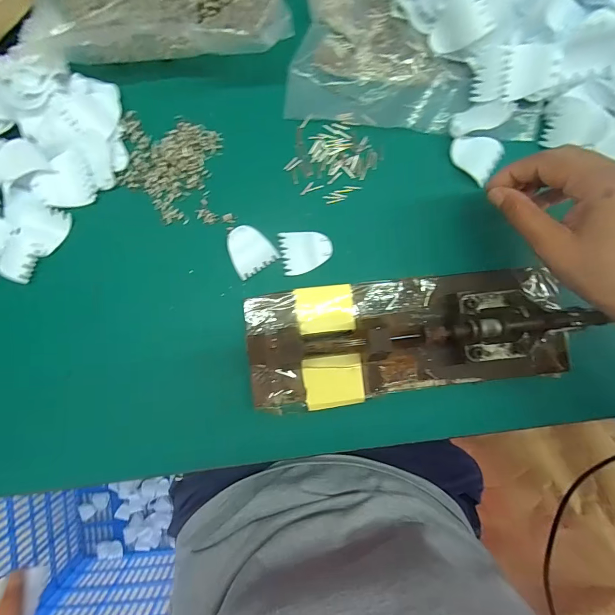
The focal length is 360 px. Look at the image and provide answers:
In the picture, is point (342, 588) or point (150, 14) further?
point (150, 14)

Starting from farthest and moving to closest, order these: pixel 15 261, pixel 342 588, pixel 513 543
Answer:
pixel 513 543
pixel 15 261
pixel 342 588

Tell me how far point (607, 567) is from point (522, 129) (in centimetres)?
59.7

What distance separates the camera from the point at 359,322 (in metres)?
0.322

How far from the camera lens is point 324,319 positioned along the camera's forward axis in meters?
0.318

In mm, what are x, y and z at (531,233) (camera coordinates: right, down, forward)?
(160, -53, 266)

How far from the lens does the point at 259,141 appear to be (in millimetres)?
334

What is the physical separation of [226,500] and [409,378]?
25.6cm

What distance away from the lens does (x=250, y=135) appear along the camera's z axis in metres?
0.334

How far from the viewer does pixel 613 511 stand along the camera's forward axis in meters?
0.539

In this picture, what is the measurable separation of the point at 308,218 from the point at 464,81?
0.185m

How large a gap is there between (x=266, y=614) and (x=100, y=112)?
0.410 meters

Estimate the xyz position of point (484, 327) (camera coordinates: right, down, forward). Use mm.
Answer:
(132, 16, 274)

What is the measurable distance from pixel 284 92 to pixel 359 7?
4.00 inches

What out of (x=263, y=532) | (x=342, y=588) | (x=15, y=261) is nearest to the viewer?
(x=342, y=588)

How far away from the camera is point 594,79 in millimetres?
316

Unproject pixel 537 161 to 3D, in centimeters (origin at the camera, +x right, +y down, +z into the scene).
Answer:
(16.2, -10.3, 26.4)

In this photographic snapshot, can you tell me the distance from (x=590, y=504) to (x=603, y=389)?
347 mm

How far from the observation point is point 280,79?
339 millimetres

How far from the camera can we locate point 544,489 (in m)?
0.604

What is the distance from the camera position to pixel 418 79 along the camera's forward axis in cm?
33.5

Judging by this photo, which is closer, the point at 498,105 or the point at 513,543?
the point at 498,105

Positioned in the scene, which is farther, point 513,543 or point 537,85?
point 513,543
